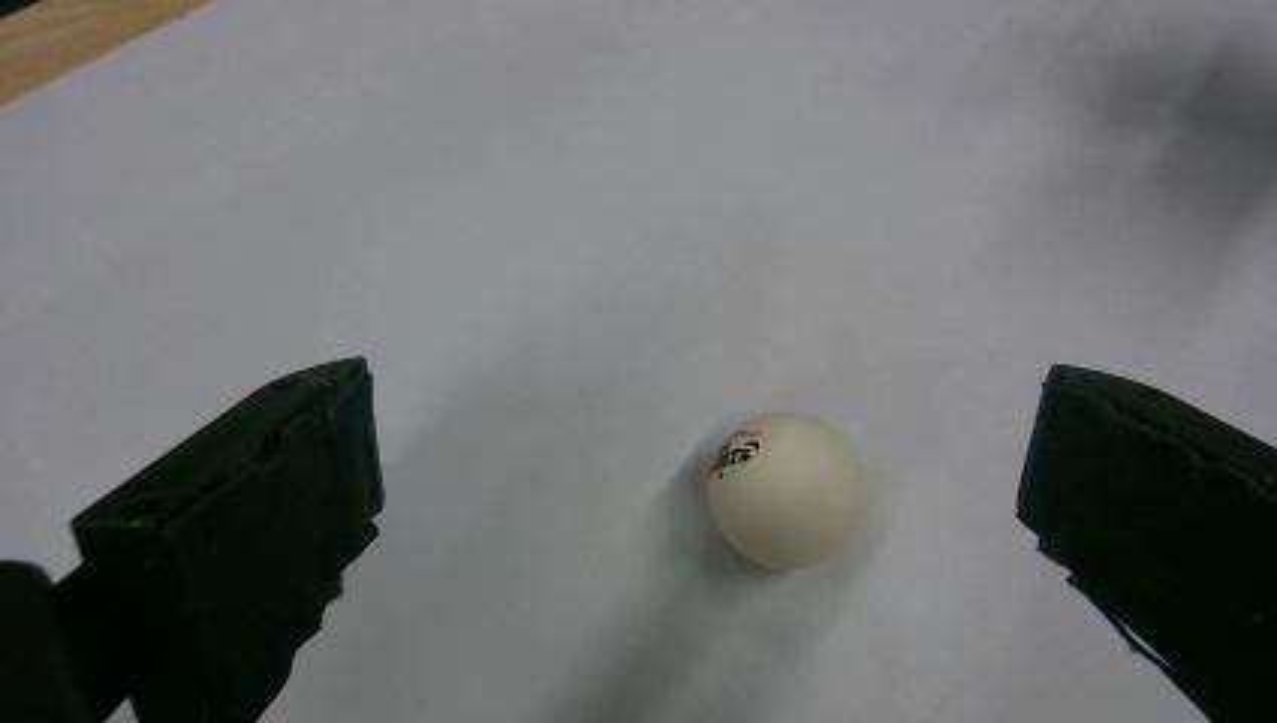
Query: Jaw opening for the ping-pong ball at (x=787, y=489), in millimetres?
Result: Best guess: 40 millimetres.
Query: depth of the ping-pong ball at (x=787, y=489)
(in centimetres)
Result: Roughly 15 centimetres from the viewpoint.
